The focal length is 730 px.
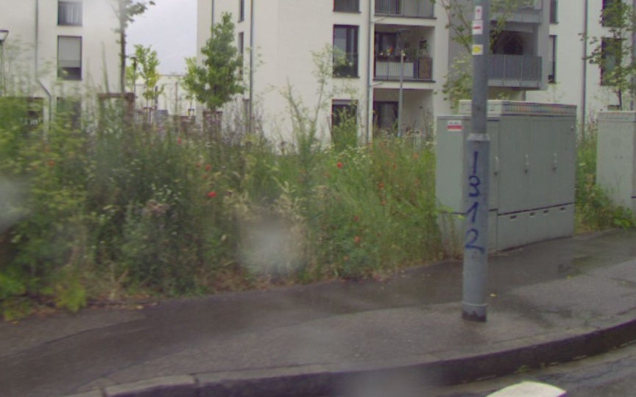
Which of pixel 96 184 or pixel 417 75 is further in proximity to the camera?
pixel 417 75

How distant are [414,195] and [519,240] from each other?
4.08 feet

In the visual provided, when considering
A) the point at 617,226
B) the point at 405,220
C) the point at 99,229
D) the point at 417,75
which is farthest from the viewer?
the point at 417,75

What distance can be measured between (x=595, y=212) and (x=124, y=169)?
7.25 meters

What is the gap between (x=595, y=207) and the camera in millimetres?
11116

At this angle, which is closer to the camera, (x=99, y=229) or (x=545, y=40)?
(x=99, y=229)

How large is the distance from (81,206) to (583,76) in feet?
123

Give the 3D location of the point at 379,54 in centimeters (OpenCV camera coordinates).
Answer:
(287, -669, 3591)

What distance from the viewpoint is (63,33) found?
37.9m

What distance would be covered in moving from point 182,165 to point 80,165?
0.99 metres

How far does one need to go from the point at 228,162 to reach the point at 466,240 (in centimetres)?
249

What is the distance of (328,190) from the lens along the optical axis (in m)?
7.62

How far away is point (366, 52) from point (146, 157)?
29.0 m

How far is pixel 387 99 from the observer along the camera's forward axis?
1482 inches

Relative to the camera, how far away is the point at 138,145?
674cm

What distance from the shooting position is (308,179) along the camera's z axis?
791cm

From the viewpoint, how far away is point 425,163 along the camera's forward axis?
975cm

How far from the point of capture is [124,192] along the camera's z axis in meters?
6.34

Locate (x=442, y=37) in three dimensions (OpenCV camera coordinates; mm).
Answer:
(5791, -7461, 36063)

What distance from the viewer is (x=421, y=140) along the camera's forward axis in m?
10.4

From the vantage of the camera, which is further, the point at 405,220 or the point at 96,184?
the point at 405,220

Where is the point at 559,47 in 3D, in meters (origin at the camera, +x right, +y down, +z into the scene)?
(11.89, -7.39, 39.10)

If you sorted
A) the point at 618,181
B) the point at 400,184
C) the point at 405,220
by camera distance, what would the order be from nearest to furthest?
the point at 405,220 → the point at 400,184 → the point at 618,181
